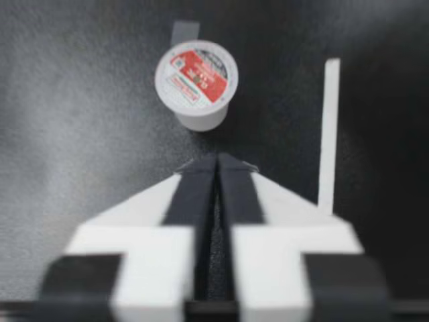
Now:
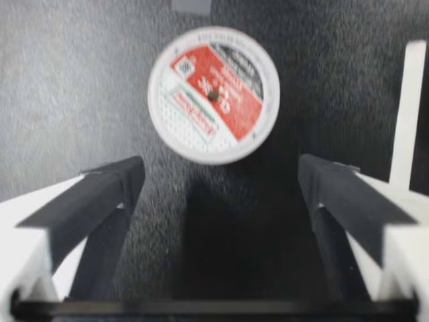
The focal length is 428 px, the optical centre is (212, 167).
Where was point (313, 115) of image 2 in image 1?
[266, 107]
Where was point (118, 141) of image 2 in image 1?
[132, 126]
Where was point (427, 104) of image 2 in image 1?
[342, 99]
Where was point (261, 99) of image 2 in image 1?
[226, 79]
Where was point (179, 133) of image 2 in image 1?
[175, 99]
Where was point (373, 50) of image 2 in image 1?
[304, 67]
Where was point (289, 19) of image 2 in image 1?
[248, 50]
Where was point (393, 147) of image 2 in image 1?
[321, 126]
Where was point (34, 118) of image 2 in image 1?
[75, 112]
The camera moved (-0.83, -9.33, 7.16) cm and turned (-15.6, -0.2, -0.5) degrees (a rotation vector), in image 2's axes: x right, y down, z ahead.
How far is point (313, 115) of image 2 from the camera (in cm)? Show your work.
Match in image 1: (266, 107)
Lens distortion: small
Without the rotation = (266, 107) rotated by (15.6, 0.2, 0.5) degrees = (273, -19)
Shift in y = -19 − 115 = -134 px
Pixels from centre = -19 − 167 = -186 px
Depth = (focal length × move down − pixels from centre × move ahead) / shift = (428 × (-9.33) − (-186) × 7.16) / (-134) = (-3993.24 − (-1331.76)) / (-134) = -2661.48 / (-134) = 19.9 cm
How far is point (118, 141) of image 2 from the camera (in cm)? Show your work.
Match in image 1: (132, 126)
Lens distortion: small
Without the rotation = (132, 126) rotated by (15.6, 0.2, 0.5) degrees = (129, 1)
Shift in y = 1 − 141 = -140 px
Pixels from centre = 1 − 167 = -166 px
Depth = (focal length × move down − pixels from centre × move ahead) / shift = (428 × (-9.33) − (-166) × 7.16) / (-140) = (-3993.24 − (-1188.56)) / (-140) = -2804.68 / (-140) = 20.0 cm
